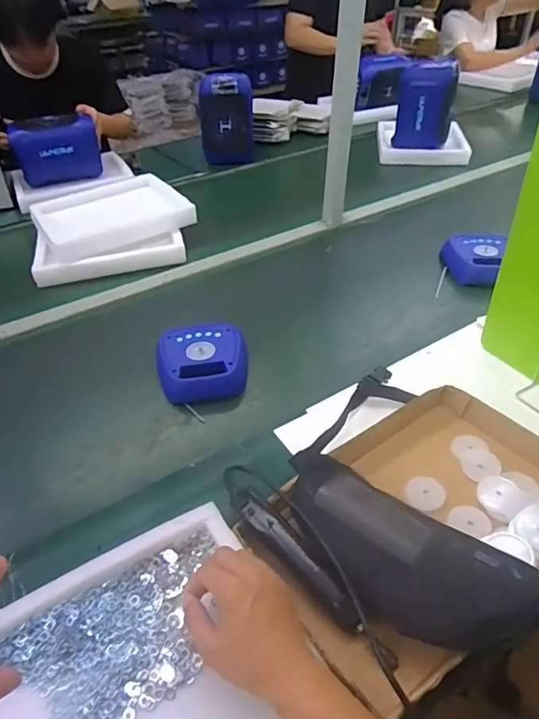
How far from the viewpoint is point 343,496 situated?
1.941 ft

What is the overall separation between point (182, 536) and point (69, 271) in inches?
31.69

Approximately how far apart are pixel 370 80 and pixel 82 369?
156.9 cm

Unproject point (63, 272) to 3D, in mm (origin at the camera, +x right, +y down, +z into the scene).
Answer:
(-493, -206, 1132)

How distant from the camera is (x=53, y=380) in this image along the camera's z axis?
115.1 centimetres

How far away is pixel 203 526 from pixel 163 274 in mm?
688

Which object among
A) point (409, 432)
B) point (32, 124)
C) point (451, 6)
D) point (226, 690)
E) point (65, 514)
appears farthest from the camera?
point (451, 6)

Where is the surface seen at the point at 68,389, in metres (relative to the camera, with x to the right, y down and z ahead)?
(-0.515, 0.078, 1.197)

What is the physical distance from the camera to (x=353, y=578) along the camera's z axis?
542mm

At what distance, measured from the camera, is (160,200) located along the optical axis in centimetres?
140.0

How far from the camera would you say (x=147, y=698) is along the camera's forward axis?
0.446m

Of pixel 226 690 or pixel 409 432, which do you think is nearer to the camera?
pixel 226 690

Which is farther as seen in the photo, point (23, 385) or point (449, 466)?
point (23, 385)

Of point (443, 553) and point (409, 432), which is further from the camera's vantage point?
point (409, 432)

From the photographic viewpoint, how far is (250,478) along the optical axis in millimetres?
611

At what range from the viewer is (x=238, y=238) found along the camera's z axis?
54.19 inches

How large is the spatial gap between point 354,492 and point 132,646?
306mm

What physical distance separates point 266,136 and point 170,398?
1.265m

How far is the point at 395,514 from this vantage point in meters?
0.572

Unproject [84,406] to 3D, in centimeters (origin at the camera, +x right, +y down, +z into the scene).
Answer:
(-50.3, 12.7, 126.7)

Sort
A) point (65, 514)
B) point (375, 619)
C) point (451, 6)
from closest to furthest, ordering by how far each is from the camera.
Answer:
point (375, 619) < point (65, 514) < point (451, 6)

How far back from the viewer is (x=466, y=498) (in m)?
0.639

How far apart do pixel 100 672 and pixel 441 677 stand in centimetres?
33.4
